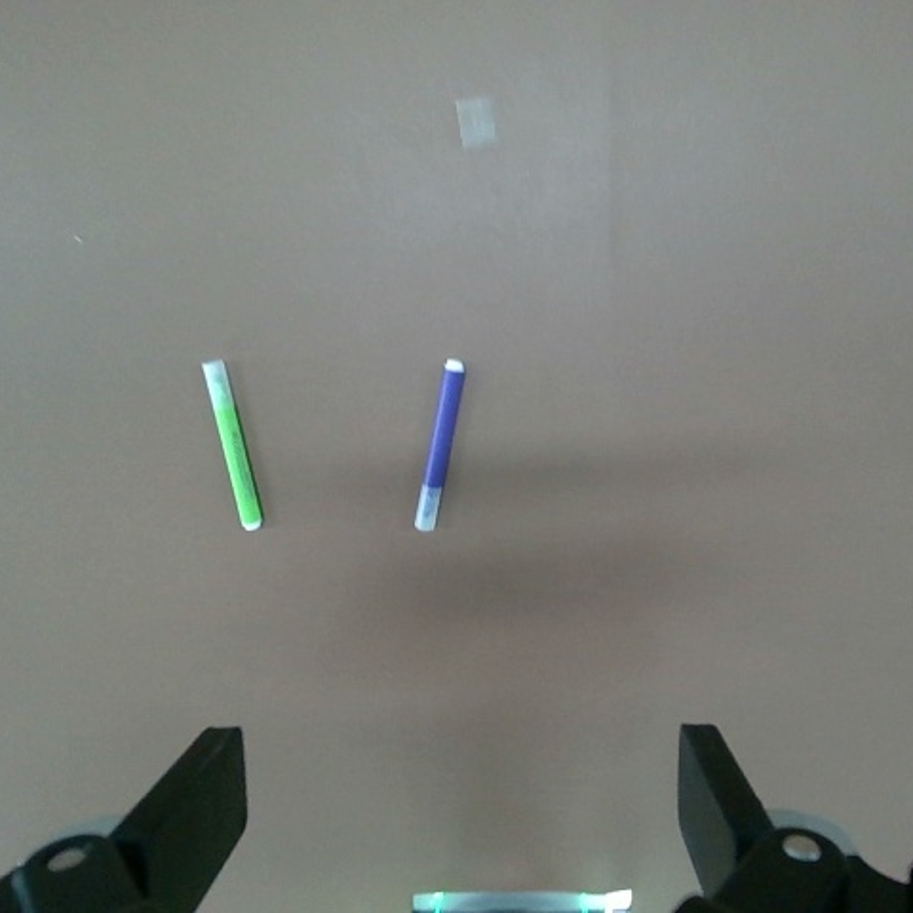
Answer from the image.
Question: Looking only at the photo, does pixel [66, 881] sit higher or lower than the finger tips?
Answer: lower

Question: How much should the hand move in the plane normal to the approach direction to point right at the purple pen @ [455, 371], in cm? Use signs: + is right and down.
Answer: -2.9, -9.6

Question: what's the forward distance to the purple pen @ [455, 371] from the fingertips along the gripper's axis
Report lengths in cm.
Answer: 37.6

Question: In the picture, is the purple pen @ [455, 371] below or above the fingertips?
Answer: above

